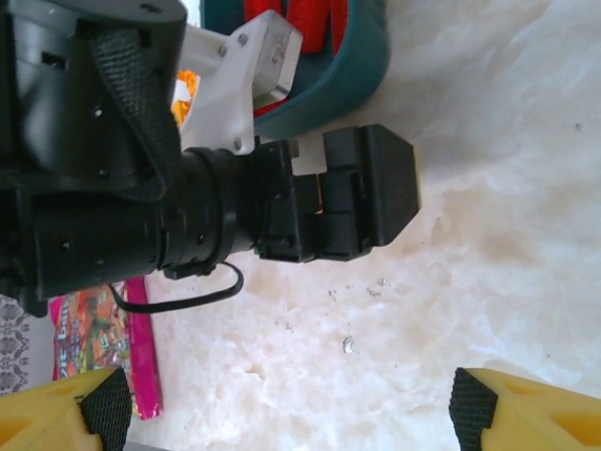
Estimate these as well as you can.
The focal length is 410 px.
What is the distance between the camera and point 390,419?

28.5cm

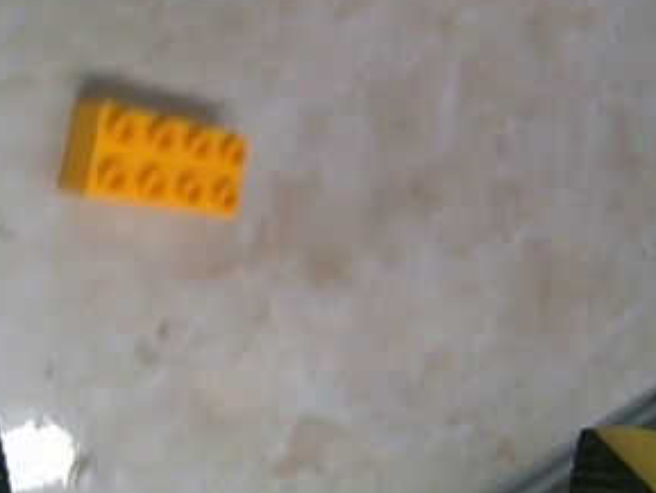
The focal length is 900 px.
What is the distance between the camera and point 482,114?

46.2cm

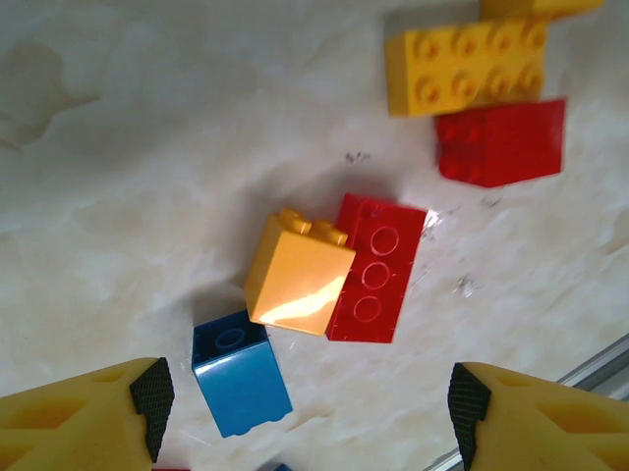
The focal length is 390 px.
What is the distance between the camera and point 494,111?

14.9cm

